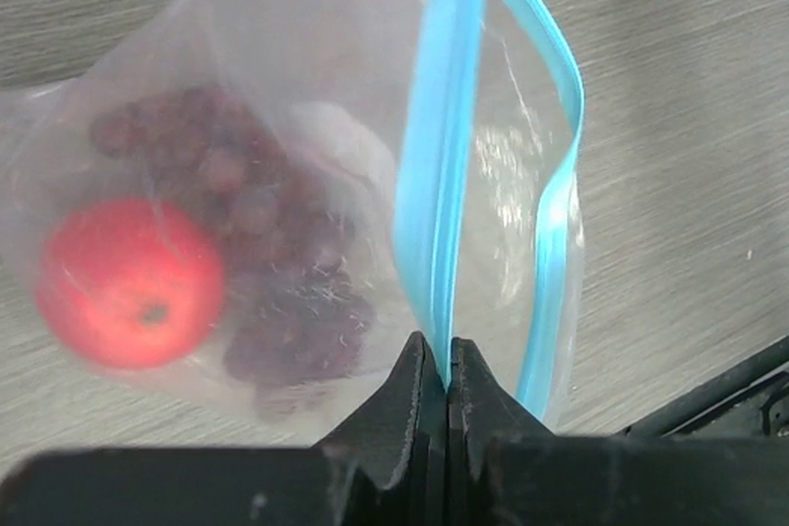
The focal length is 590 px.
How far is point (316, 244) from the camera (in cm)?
33.2
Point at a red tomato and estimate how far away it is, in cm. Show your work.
Pixel: (132, 281)
Edges: (129, 199), (129, 368)
Span in the image = 368 - 199 = 169 px
Actual span ≈ 8.5 cm
Depth = focal length × actual span / span in the image = 590 × 8.5 / 169 = 29.7 cm
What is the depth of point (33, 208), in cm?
27.2
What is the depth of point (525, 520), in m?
0.032
